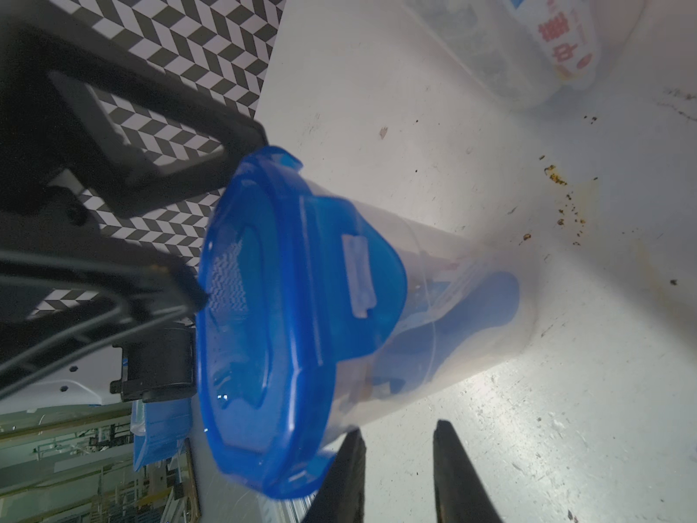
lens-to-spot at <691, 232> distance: 10.5 cm
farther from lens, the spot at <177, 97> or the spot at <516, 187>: The spot at <516, 187>
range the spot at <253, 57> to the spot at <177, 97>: 48.0 cm
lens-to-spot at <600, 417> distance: 12.2 cm
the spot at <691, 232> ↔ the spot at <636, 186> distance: 2.8 cm
